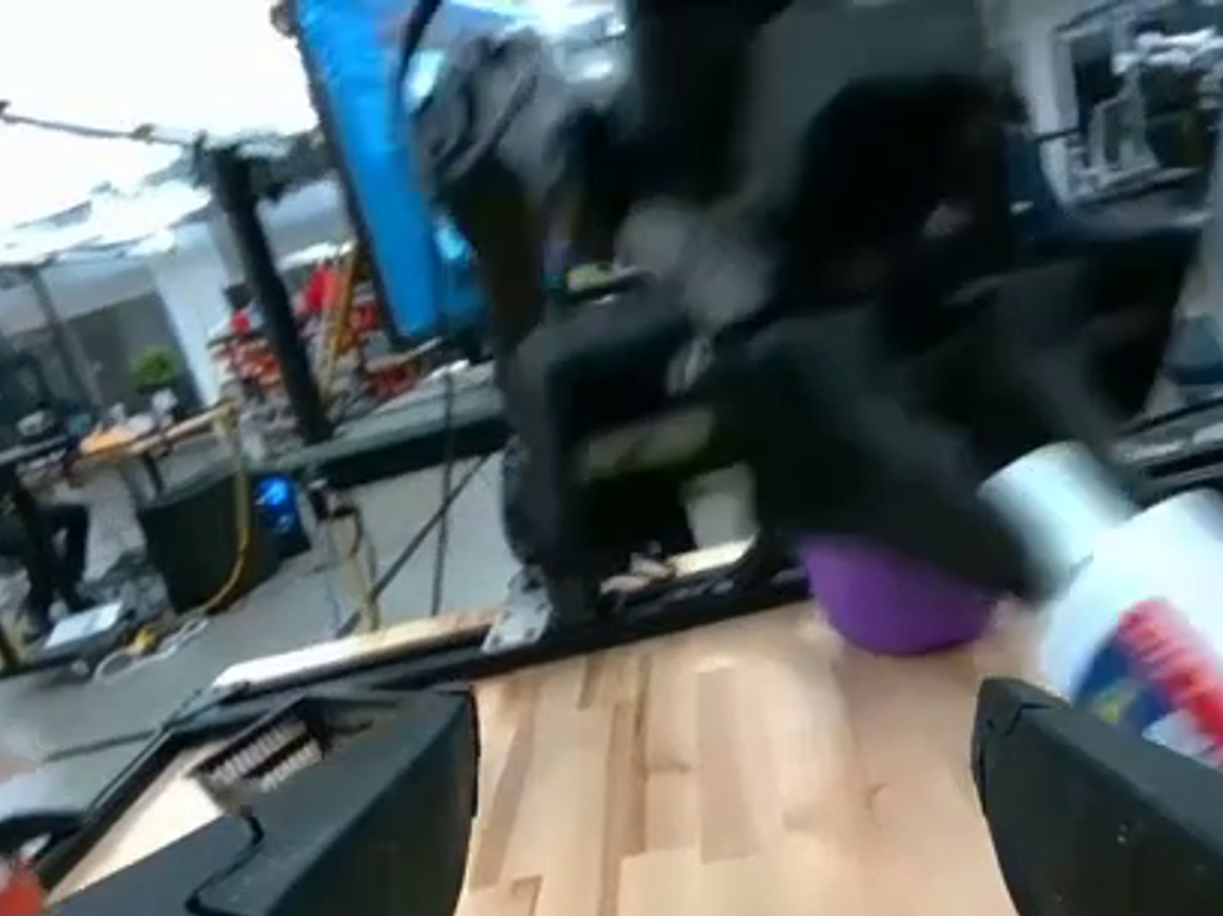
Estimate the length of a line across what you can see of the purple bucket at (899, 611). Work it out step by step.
Actual span ≈ 11.7 cm
Edge pixels: (806, 573), (977, 638)
Span in the image = √((977 - 806)² + (638 - 573)²) = 183 px
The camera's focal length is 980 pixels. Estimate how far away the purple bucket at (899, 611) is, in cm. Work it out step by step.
Distance = focal length · actual span / span in the image = 980 · 11.7 / 183 = 62.7 cm
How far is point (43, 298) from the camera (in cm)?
470.4
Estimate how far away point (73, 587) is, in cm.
472.3
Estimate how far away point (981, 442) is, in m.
0.24
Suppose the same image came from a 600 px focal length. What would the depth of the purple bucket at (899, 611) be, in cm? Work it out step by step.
Distance = focal length · actual span / span in the image = 600 · 11.7 / 183 = 38.4 cm
